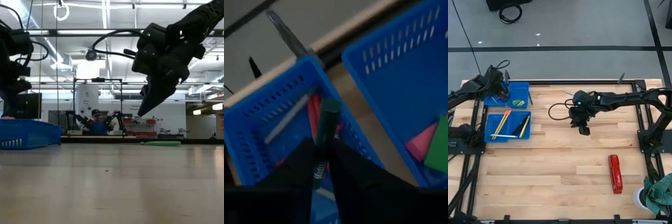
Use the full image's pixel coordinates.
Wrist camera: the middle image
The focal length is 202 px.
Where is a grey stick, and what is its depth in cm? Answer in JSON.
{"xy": [289, 115], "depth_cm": 22.5}
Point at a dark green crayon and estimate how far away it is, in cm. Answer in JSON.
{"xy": [325, 134], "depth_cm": 9.0}
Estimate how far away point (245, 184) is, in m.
0.176
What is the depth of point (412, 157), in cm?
18.8
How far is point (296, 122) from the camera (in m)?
0.229
